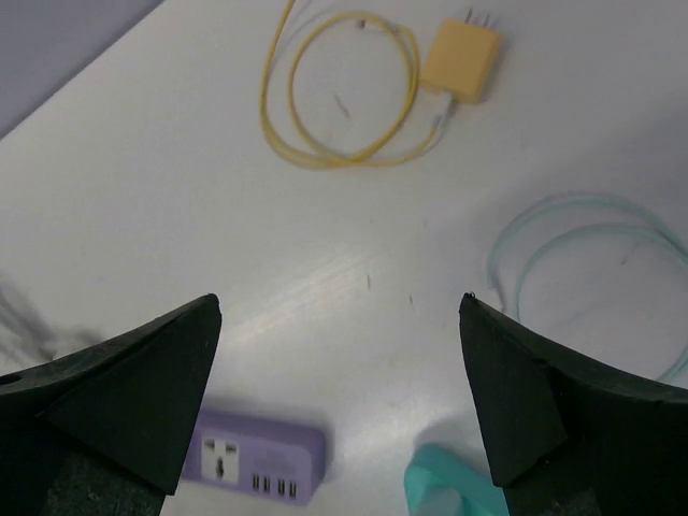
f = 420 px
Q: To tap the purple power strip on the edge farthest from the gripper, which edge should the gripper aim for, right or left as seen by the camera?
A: Left
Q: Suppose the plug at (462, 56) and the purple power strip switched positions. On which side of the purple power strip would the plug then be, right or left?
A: Left
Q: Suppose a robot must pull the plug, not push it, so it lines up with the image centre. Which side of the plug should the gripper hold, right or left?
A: Left
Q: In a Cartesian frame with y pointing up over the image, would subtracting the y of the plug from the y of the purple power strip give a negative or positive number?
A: Negative
